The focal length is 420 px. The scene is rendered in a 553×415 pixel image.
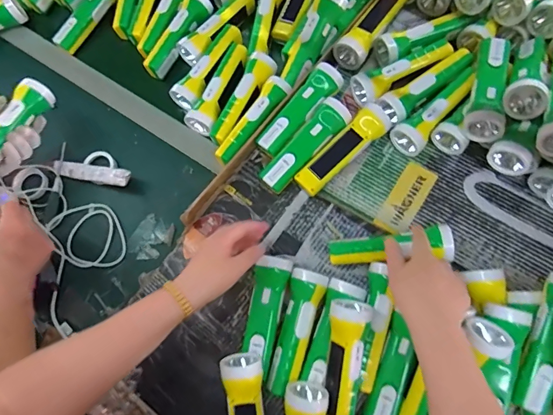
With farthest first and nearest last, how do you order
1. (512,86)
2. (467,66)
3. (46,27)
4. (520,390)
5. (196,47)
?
(46,27) > (196,47) > (467,66) > (512,86) > (520,390)

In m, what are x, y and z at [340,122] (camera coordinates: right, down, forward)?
(0.101, -0.134, 0.655)

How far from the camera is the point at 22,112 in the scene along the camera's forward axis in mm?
641

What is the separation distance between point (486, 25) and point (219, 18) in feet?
1.505

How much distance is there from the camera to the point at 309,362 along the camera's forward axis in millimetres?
567

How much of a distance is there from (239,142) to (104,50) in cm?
37.4

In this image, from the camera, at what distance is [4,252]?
0.549m

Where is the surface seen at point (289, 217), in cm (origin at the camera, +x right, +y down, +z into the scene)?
(2.1, 1.6, 66.2)

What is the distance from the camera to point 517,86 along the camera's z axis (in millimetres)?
569

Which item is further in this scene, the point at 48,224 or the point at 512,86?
the point at 48,224

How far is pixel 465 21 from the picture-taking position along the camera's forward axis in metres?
0.700

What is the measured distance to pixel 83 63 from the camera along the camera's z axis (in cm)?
79.3

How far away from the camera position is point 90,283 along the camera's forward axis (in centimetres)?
66.2

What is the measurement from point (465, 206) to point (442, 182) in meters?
0.050

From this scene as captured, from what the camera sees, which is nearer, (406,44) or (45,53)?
(406,44)

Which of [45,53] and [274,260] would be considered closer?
[274,260]

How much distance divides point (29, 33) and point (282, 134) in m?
0.569

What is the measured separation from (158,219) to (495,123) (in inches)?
21.00

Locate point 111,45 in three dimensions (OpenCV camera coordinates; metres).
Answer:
(-0.326, -0.320, 0.820)

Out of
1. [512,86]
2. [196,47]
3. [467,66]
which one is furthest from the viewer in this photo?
[196,47]

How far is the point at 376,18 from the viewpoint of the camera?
0.720m

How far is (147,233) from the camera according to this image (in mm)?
683

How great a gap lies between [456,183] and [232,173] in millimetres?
357
